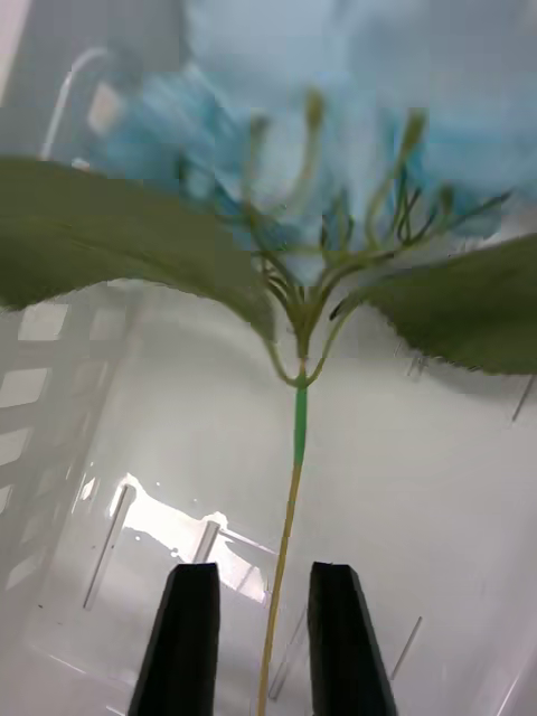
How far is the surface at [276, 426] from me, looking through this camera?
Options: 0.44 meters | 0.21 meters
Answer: 0.21 meters
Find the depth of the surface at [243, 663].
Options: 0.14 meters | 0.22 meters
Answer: 0.22 meters
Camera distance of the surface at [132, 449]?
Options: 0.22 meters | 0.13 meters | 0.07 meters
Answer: 0.22 meters
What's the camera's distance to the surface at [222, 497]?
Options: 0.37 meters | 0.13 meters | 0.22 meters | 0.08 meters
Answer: 0.22 meters
